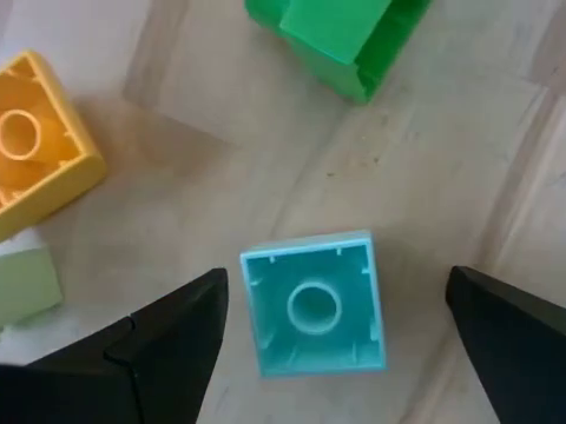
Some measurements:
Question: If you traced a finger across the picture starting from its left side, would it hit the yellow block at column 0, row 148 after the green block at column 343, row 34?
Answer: no

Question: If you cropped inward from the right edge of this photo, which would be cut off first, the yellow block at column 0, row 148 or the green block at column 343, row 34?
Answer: the green block

